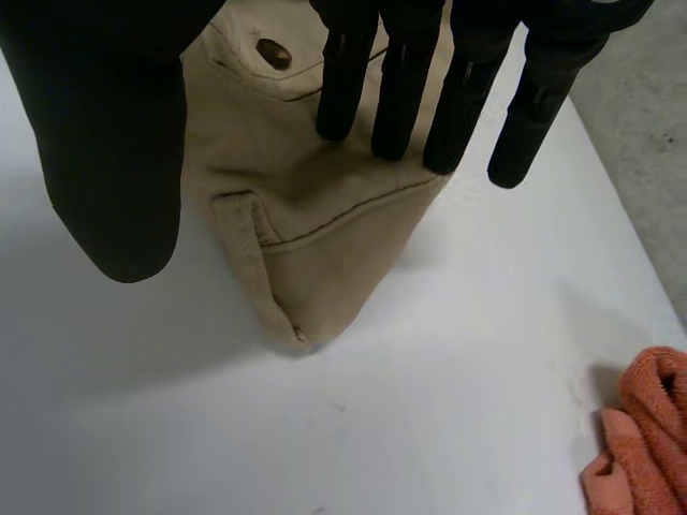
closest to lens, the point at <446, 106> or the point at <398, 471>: The point at <446, 106>
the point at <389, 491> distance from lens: 15.6 cm
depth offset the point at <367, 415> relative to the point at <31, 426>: 4.0 cm
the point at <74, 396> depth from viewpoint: 13.1 cm
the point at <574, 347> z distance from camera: 29.8 cm
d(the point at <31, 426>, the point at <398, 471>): 12.5 cm
